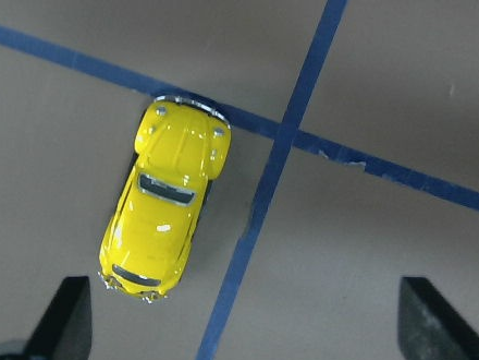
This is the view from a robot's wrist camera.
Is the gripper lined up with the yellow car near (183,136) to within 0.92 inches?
Nope.
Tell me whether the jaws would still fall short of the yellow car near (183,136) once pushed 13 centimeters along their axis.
Nope.
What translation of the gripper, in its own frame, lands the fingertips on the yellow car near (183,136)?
Left by 0.9 inches; up by 1.2 inches; forward by 3.8 inches.
